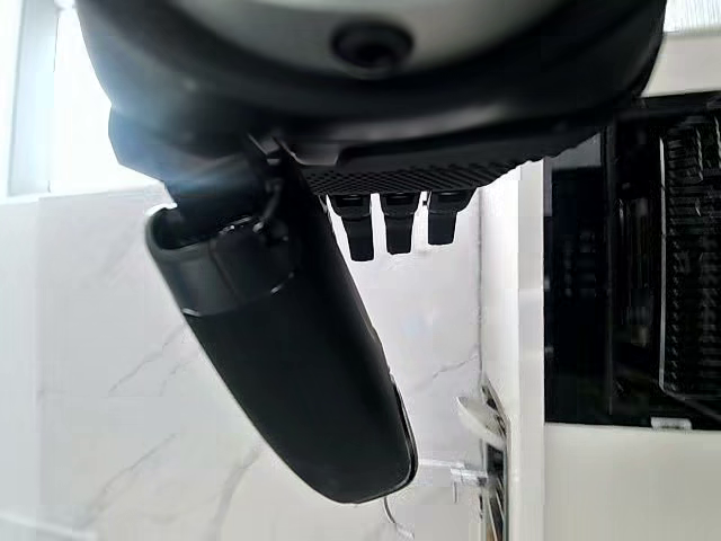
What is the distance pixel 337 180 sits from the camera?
7.3cm

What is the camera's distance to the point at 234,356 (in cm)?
6.7

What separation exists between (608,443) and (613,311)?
0.20 m

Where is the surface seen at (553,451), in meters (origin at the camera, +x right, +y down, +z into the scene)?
(0.310, 0.270, 0.541)

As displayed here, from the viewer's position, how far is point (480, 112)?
0.05m

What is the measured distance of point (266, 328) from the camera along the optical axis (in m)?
0.06

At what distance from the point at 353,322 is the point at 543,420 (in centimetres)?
56.0

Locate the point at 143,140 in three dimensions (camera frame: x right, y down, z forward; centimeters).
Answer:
(-3.2, -2.1, 5.1)

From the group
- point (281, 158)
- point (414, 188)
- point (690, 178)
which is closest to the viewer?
point (281, 158)

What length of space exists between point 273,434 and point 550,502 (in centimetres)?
64.6

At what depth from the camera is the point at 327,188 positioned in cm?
8.3

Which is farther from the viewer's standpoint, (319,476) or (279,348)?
(319,476)

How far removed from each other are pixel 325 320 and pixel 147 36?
49mm

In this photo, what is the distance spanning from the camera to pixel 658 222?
518 mm

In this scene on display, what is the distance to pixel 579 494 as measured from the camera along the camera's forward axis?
1.742 feet

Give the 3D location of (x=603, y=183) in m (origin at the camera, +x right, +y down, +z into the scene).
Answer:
(0.384, -0.155, 0.535)

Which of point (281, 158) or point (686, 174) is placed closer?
point (281, 158)

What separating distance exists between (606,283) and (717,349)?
0.577 feet

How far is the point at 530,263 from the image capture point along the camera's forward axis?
52.4 centimetres

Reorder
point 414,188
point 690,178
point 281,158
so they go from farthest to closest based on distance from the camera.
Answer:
point 690,178
point 414,188
point 281,158

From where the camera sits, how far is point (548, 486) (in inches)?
21.32

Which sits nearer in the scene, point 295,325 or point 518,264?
point 295,325
